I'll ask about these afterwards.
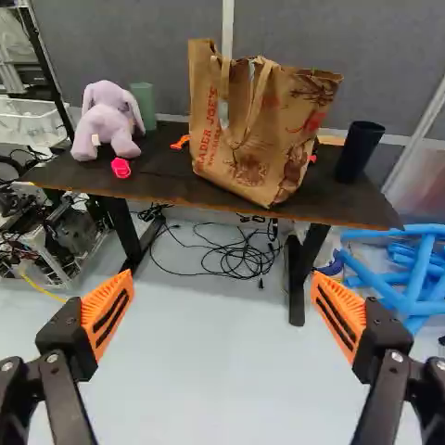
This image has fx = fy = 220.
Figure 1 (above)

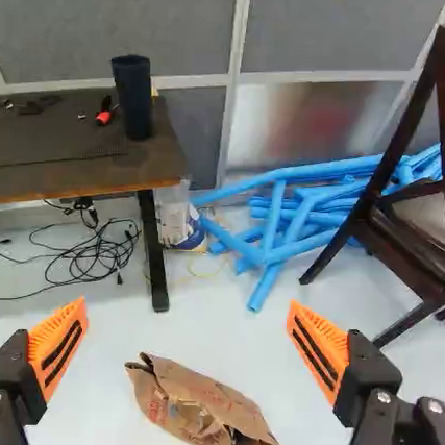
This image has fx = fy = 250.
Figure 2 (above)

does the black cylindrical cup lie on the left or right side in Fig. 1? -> Right
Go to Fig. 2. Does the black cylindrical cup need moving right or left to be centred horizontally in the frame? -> Right
